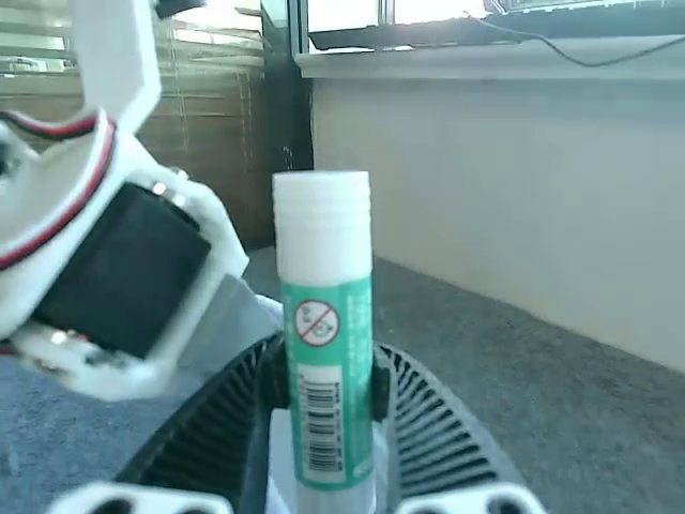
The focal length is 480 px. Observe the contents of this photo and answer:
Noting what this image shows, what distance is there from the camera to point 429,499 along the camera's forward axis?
0.246 feet

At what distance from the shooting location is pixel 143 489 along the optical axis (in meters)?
0.07

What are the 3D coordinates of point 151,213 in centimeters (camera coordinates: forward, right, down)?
(11.4, -4.8, -1.0)

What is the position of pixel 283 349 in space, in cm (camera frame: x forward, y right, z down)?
(11.7, -1.8, 2.2)

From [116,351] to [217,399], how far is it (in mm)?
31

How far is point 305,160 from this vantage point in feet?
2.61

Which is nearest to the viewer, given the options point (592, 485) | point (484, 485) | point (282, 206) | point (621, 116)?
point (484, 485)

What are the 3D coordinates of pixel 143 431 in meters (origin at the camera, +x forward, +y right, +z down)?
(0.356, -0.155, 0.127)

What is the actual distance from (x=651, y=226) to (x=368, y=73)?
0.39 m

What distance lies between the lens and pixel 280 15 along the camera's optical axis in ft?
2.35

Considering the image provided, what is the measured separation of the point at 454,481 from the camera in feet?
0.27

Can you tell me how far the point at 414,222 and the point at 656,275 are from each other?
0.29 metres

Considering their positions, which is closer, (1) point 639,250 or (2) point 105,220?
(2) point 105,220

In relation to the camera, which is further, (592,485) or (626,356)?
(626,356)

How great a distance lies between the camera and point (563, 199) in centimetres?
48.4

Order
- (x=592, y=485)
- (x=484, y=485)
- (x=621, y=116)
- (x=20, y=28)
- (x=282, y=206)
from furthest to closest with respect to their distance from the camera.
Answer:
1. (x=20, y=28)
2. (x=621, y=116)
3. (x=592, y=485)
4. (x=282, y=206)
5. (x=484, y=485)

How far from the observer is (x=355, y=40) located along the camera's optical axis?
2.112 ft

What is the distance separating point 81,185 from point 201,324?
46 mm

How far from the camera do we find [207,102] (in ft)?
2.26

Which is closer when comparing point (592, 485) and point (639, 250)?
point (592, 485)

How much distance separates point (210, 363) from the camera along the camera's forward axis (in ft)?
0.44

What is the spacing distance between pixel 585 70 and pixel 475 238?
0.21m
